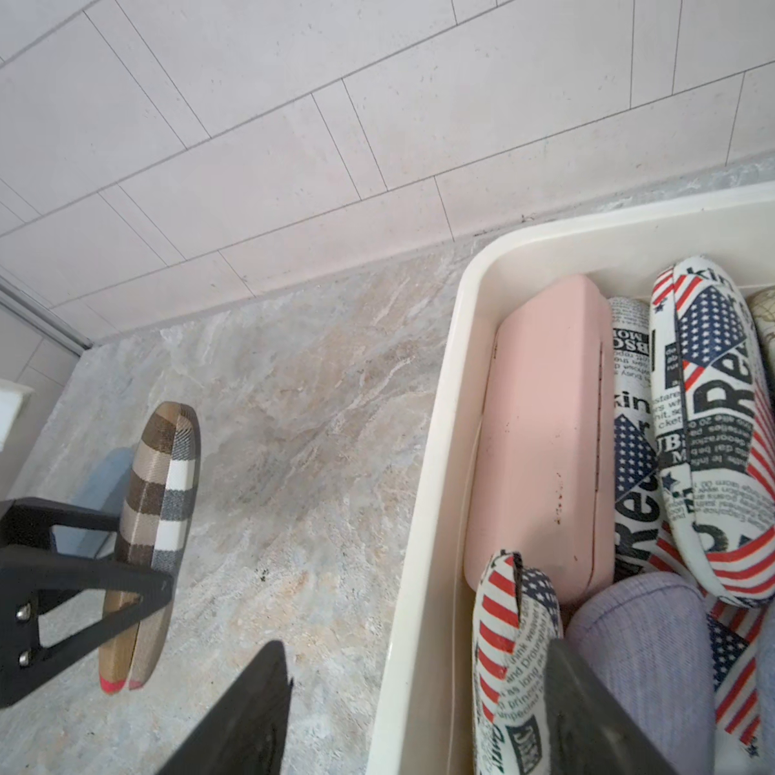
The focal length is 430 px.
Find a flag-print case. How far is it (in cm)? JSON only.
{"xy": [719, 461], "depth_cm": 16.8}
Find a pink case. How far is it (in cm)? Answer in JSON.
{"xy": [542, 502], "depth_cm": 19.2}
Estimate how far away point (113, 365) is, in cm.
74.1
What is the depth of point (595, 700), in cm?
7.4
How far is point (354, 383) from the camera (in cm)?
51.2
